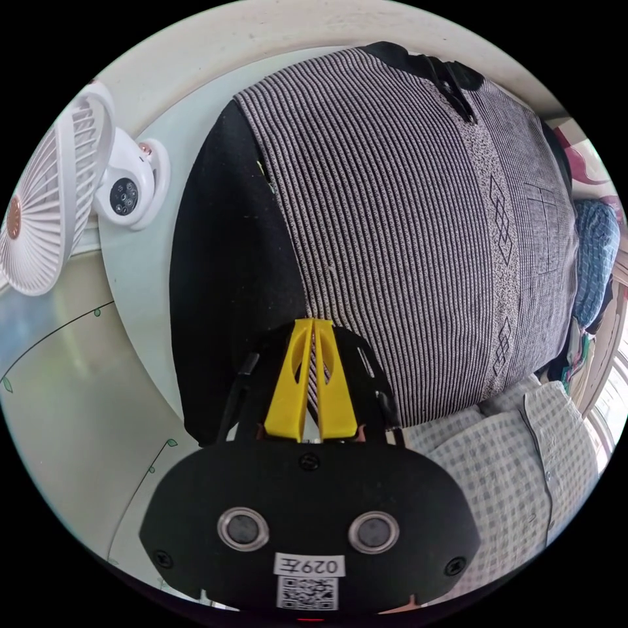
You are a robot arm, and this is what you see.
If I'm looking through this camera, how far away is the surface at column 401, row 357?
19.4 centimeters

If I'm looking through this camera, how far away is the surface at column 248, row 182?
11.1 centimeters

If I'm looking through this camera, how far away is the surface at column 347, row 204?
13.8 centimeters

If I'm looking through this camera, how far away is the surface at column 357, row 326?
18.3 centimeters

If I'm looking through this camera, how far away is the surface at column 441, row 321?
17.4 centimeters

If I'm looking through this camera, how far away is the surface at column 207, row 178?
12.5 centimeters

